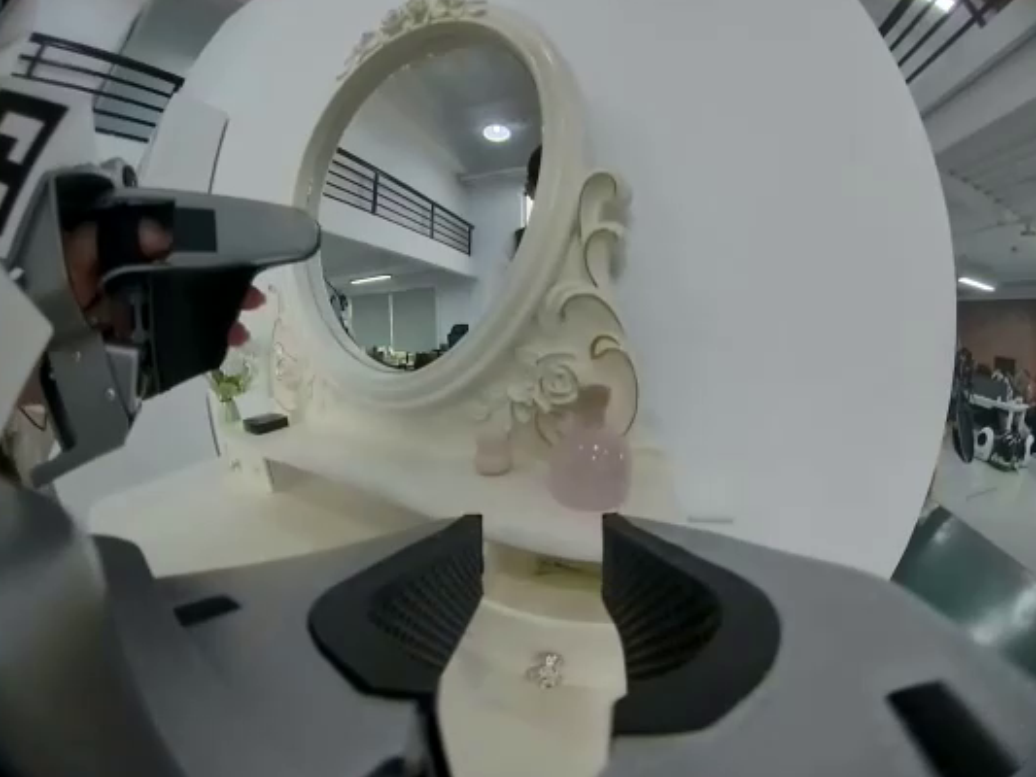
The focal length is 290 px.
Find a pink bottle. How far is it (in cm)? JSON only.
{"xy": [589, 463], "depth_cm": 24.3}
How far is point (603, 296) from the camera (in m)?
0.29
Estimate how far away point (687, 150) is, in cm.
25.9
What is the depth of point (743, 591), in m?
0.05
